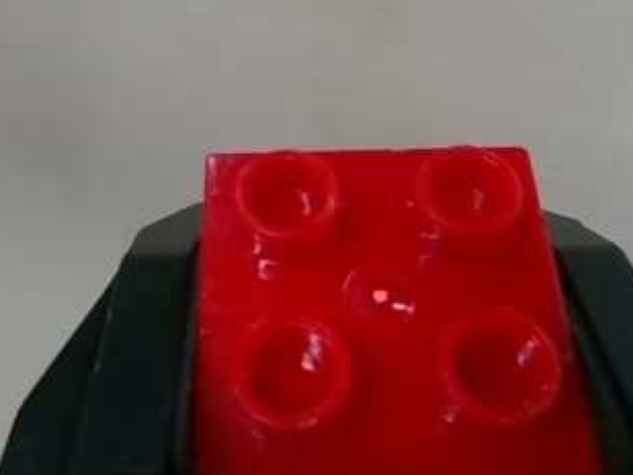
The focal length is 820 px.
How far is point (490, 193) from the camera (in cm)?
7.2
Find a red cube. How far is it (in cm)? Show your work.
Location: (392, 414)
Edges: (197, 361), (571, 352)
Span in pixels = √((571 - 197)² + (361 - 352)²) = 374 px
Actual span ≈ 3.1 cm
Depth = focal length × actual span / span in pixels = 820 × 3.1 / 374 = 6.8 cm
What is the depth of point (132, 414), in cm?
6.1
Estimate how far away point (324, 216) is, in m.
0.069
